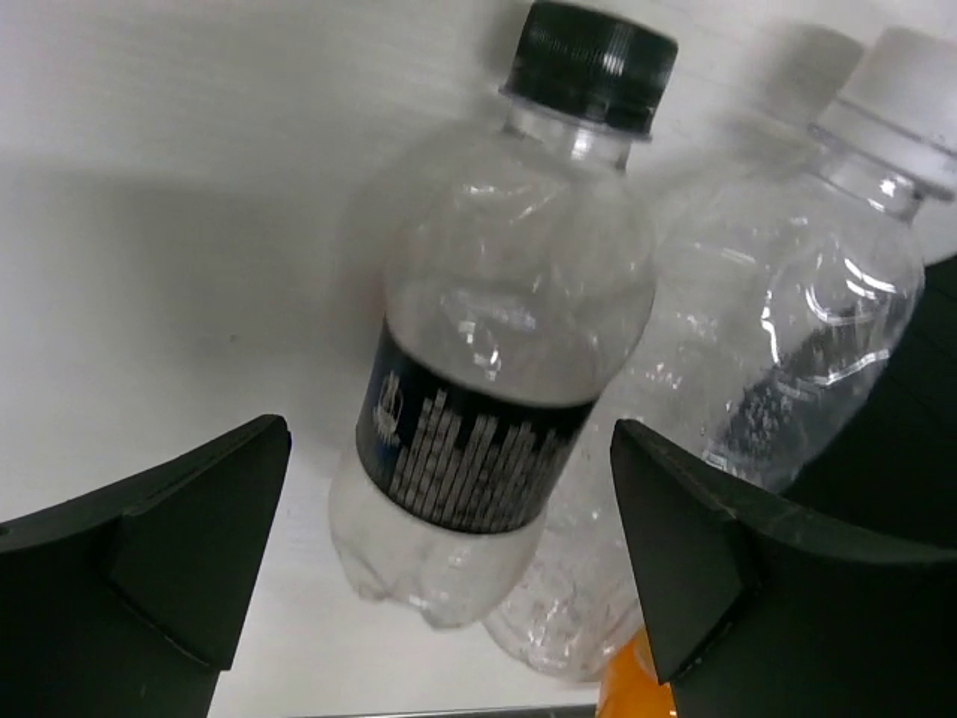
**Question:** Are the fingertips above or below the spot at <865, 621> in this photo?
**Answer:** above

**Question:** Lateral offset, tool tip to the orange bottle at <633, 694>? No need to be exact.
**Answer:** 0.09 meters right

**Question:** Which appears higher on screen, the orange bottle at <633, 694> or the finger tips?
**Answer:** the finger tips

